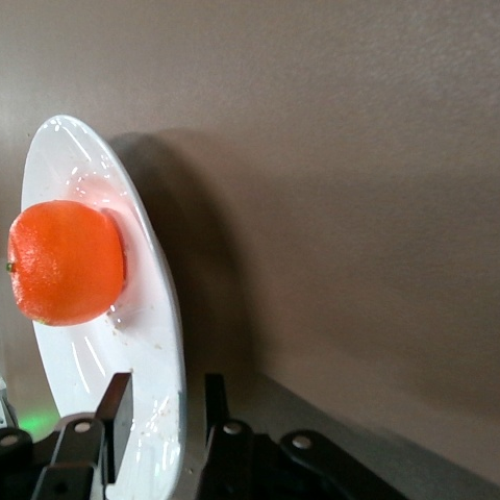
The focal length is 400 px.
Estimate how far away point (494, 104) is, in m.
0.090
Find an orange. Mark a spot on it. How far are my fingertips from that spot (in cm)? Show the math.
Where the fingertips would meet: at (168, 398), depth ≈ 16.4 cm
Orange: at (64, 244), depth ≈ 20.8 cm
Forward = object depth − fingertip depth = 20.8 − 16.4 = 4.4 cm
Right of the fingertips ≈ -5.7 cm
Down from the fingertips ≈ -6.4 cm
Straight-line distance = √(forward² + right² + down²) = √(4.4² + (-5.7)² + (-6.4)²) = 9.6 cm
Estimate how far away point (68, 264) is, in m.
0.208
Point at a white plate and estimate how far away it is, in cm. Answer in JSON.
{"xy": [71, 164], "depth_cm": 24.3}
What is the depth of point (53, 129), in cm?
22.5
